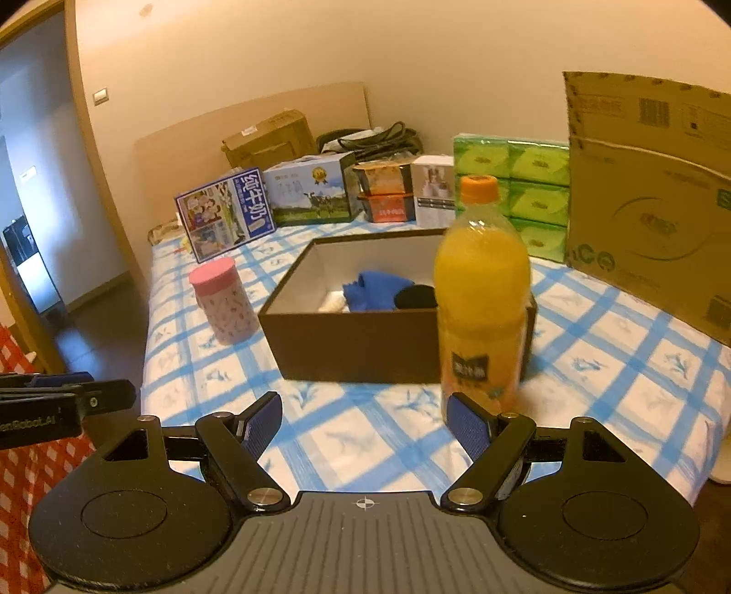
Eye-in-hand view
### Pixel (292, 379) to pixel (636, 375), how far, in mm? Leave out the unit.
499

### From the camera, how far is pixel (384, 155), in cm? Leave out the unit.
144.9

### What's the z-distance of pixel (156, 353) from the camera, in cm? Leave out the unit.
59.7

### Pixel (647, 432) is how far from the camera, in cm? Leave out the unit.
28.8

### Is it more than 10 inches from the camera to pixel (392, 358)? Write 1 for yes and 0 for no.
1

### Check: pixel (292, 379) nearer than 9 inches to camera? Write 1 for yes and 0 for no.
0

